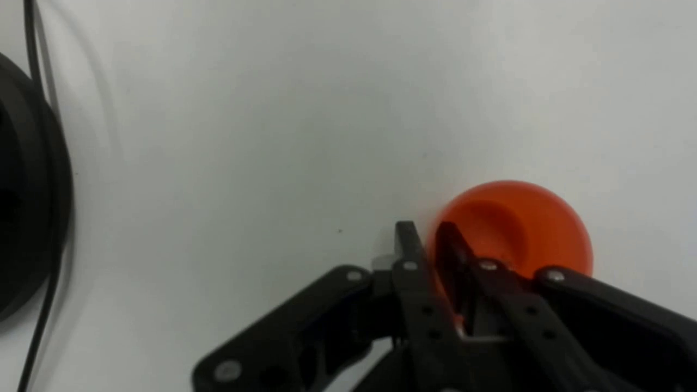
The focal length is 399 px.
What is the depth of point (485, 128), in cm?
17.6
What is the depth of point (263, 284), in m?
0.190
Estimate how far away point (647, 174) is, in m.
0.172
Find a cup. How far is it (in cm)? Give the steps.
Position in the image: (544, 228)
Edge pixels: (456, 196), (593, 259)
Span in pixels = sqrt((593 - 456)^2 + (259 - 196)^2) = 151 px
True span: about 6.2 cm
Distance = focal length * true span / span in pixels = 399 * 6.2 / 151 = 16.4 cm
